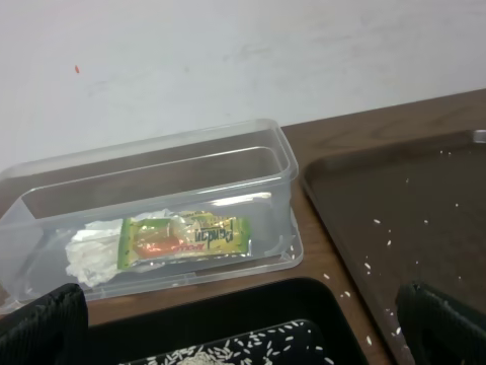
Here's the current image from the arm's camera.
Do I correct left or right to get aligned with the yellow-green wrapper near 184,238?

Left

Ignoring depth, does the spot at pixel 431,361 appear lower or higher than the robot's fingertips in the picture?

Lower

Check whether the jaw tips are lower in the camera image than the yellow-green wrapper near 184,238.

Yes

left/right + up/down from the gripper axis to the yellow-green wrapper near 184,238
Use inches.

Left 2.2 in and down 5.1 in

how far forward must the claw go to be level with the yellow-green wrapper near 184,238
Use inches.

8.3 in

